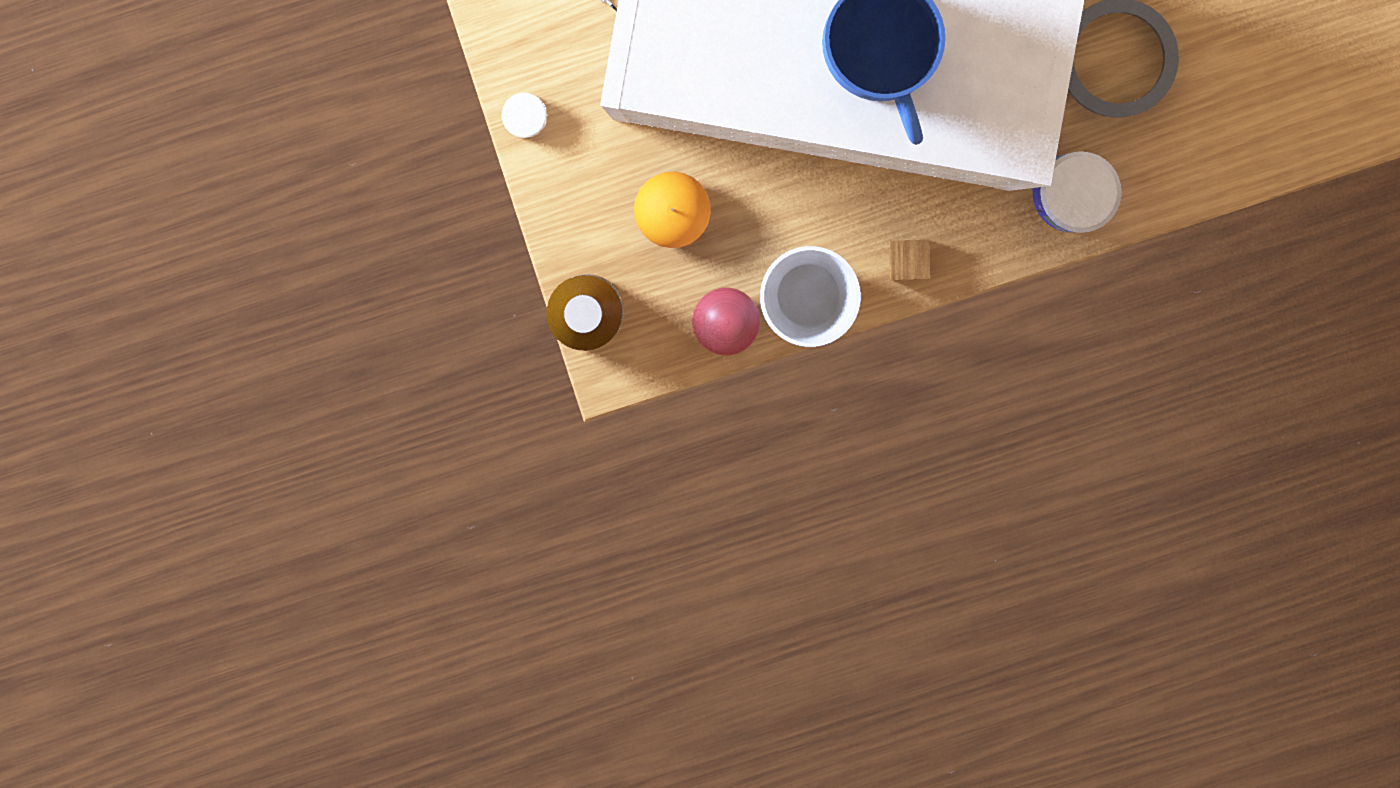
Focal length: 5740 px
From where this photo was taken, how far away is the cup at x=810, y=296?
A: 9.32 m
B: 4.79 m
C: 18.14 m
Answer: B
does the ball at x=726, y=321 sit further than 9.6 m away from the lens
A: Yes
B: No
Answer: B
Measure how much further back the spot at pixel x=261, y=96 is relative to the mug at x=885, y=51.
A: 1.39 m
B: 0.18 m
C: 0.71 m
D: 0.36 m
Answer: A
Can you tell if the spot at pixel x=119, y=4 is more than 4 m away from the camera?
A: Yes
B: No
Answer: A
i need the depth for the spot at pixel x=803, y=599
A: 3.46 m
B: 1.31 m
C: 2.13 m
D: 5.61 m
Answer: D
Relative to the camera, is the spot at pixel x=655, y=224 farther off than the spot at pixel x=1207, y=399?
A: Yes
B: No
Answer: B
Estimate the distance that separates the mug at x=885, y=51 and the cup at x=810, y=296.
A: 0.61 m
B: 0.35 m
Answer: A
Can you measure the ball at x=726, y=321 to the spot at pixel x=746, y=191?
A: 0.03 m
B: 0.02 m
C: 0.12 m
D: 0.06 m
Answer: C
